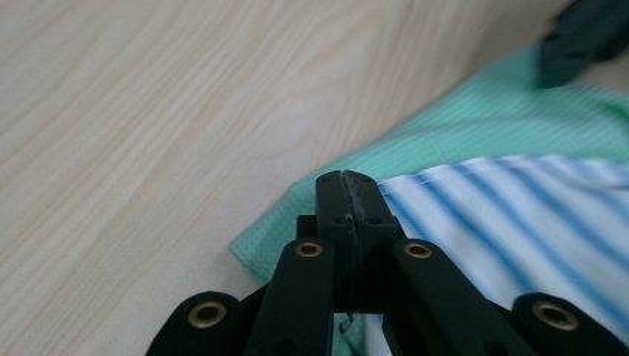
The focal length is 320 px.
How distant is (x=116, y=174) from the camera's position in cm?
14.8

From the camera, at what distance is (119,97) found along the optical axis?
0.17 metres

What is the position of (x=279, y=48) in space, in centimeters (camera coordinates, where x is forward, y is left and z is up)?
(17.9, 2.0, 7.2)

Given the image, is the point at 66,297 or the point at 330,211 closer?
the point at 330,211

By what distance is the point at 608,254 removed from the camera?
96 millimetres

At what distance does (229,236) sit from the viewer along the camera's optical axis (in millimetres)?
137

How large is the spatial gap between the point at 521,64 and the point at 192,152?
6.89 inches

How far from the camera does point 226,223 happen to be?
0.14 metres

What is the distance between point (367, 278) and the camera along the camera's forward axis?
0.08m

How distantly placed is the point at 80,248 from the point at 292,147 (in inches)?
3.95

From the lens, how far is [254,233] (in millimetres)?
136

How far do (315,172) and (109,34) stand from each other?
147mm

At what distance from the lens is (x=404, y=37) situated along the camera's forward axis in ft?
0.60

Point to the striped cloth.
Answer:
(519, 223)

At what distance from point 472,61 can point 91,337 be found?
0.719 feet

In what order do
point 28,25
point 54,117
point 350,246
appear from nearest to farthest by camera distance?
point 350,246 < point 54,117 < point 28,25

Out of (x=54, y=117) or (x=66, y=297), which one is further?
(x=54, y=117)

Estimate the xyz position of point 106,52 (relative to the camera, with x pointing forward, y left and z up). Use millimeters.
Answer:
(178, 116, 70)

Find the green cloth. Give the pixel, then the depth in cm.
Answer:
(475, 117), 14.4 cm
